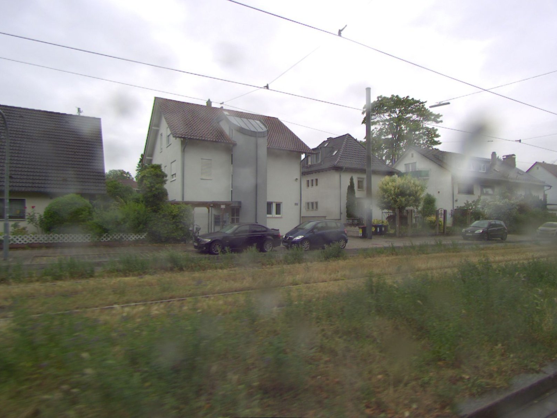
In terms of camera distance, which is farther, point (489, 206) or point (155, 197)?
point (489, 206)

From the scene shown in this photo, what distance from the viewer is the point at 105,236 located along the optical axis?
1762cm

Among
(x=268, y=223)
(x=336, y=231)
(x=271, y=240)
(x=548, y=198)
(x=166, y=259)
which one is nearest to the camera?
(x=166, y=259)

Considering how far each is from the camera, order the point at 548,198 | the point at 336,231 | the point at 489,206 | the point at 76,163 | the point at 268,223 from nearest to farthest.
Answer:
the point at 336,231, the point at 76,163, the point at 268,223, the point at 489,206, the point at 548,198

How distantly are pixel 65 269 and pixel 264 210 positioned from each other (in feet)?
61.2

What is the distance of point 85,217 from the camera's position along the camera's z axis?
19478 millimetres

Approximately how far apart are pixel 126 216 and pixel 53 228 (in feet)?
13.9

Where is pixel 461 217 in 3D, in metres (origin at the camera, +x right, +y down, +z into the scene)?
(20.53, 0.92, 39.00)

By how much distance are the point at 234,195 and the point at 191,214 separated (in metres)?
5.52

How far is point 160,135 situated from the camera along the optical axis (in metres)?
30.6

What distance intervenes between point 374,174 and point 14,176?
32.1 metres

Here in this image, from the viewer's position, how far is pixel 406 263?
10530 millimetres

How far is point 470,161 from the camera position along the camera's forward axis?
4369cm

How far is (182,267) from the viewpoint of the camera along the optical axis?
9.89m

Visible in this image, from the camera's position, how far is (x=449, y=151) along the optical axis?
47854mm

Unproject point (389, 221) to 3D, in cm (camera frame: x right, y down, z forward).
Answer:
(1152, 126, 3574)

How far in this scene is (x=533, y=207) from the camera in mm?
39858

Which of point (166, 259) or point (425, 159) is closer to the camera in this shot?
point (166, 259)

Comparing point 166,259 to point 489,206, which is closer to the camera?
point 166,259

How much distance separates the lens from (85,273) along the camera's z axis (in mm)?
8666

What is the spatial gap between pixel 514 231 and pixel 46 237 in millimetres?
40465

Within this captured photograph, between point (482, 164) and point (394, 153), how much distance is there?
48.3ft

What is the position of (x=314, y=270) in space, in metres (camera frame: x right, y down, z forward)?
(0.92, 1.52, 8.81)
